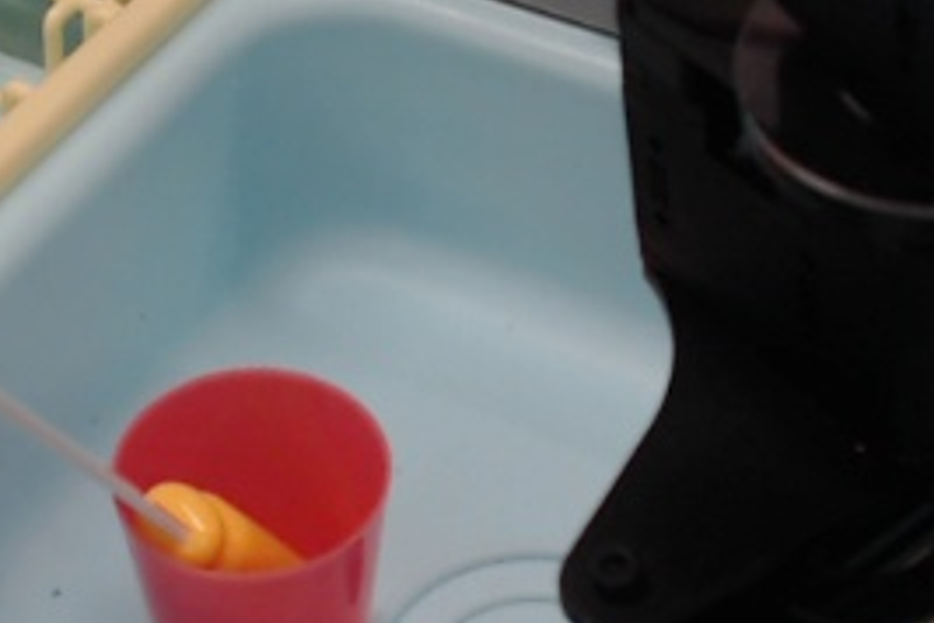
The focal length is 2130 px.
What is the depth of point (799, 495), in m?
0.227
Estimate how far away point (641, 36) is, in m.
0.221
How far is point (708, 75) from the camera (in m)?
0.214
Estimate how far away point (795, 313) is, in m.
0.227
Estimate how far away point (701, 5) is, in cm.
21.5
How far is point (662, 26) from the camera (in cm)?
21.6
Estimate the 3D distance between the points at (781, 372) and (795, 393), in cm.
0.3
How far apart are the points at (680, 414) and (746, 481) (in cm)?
1.2
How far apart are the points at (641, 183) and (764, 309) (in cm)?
2.1
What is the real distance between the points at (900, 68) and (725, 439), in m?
0.058
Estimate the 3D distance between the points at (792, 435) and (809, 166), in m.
0.045
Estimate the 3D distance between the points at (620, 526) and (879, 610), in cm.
3.3
